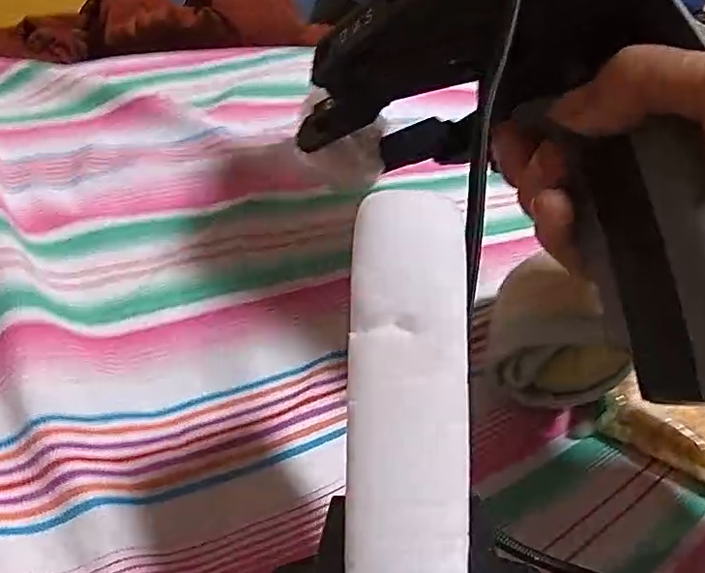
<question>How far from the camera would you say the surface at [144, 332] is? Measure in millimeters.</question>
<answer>207 millimeters</answer>
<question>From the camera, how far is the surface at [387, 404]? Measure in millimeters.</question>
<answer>94 millimeters</answer>
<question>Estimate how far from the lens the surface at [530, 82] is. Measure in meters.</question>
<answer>0.164 meters</answer>
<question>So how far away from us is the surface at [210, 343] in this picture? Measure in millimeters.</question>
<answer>211 millimeters</answer>
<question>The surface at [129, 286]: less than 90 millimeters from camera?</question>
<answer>No</answer>
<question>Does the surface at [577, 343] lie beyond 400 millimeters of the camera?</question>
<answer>No</answer>
